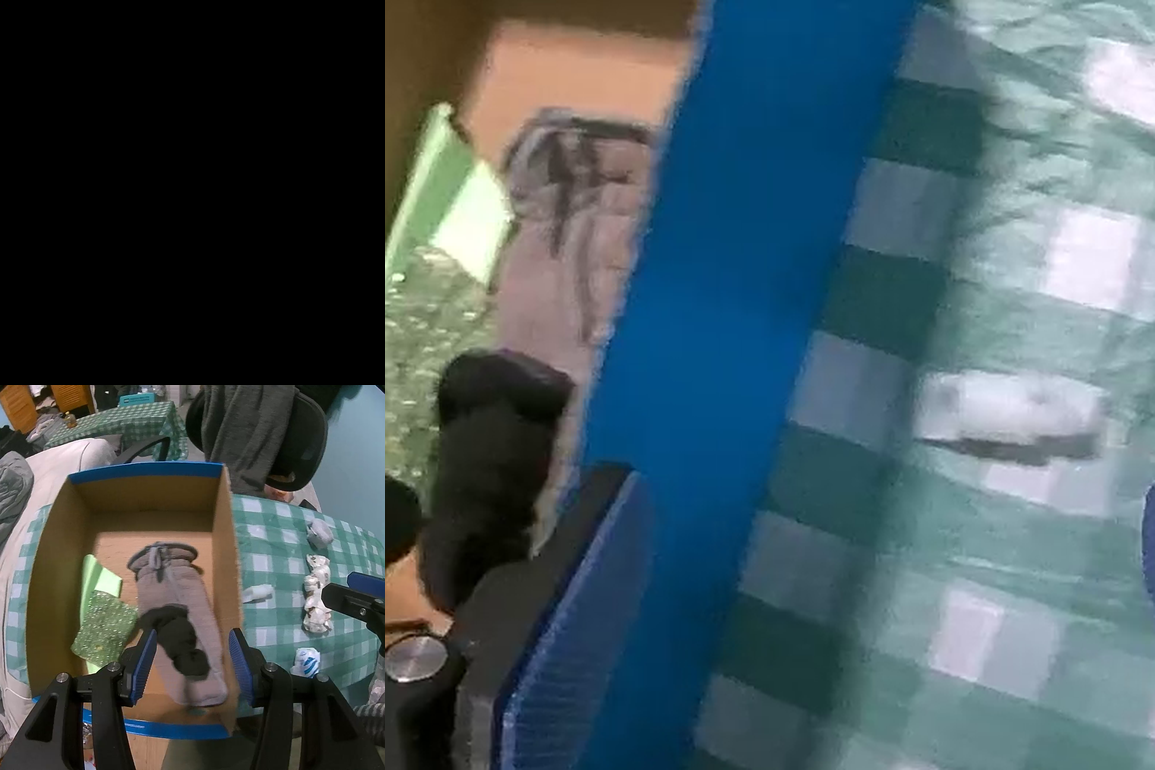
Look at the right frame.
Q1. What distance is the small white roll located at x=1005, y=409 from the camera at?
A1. Looks like 25.4 cm.

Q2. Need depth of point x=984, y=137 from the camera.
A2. Estimated at 27.9 cm.

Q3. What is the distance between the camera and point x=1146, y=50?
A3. Somewhere near 25.7 cm.

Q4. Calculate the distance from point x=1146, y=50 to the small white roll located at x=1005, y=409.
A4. It comes to 12.5 cm.

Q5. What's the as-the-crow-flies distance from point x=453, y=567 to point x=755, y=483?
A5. Close to 10.4 cm.

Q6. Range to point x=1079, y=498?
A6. Depth: 25.6 cm.

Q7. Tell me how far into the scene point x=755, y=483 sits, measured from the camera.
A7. Roughly 29.3 cm.

